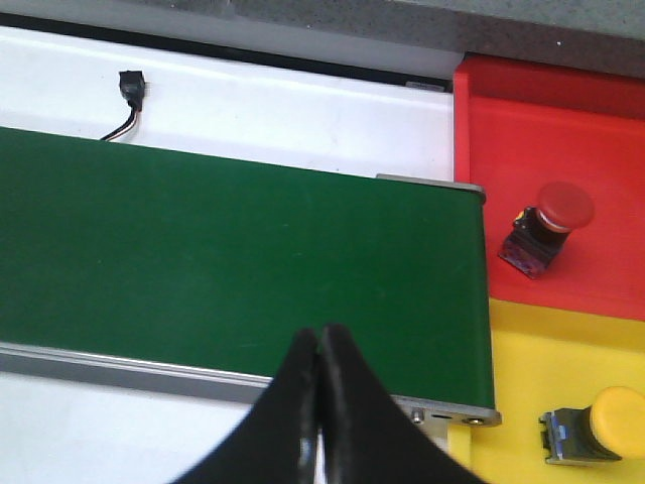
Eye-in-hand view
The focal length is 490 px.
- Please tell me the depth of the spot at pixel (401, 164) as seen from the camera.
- 447 mm
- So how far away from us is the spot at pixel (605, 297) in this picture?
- 385 mm
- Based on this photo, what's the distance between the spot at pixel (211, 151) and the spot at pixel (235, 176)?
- 110 mm
